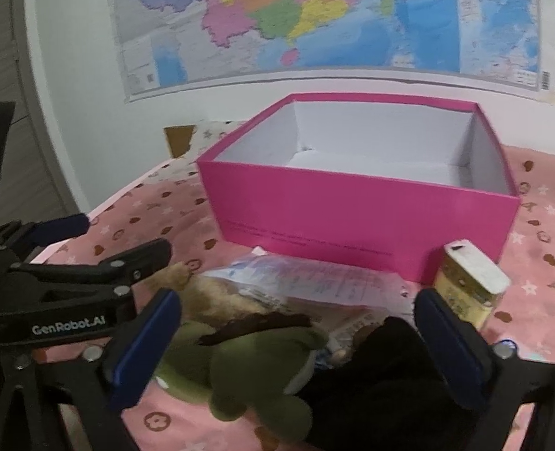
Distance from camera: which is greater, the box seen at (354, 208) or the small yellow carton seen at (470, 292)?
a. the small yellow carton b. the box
b
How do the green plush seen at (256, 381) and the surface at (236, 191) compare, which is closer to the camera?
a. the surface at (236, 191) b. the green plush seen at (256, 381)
b
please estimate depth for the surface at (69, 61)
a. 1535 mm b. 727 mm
b
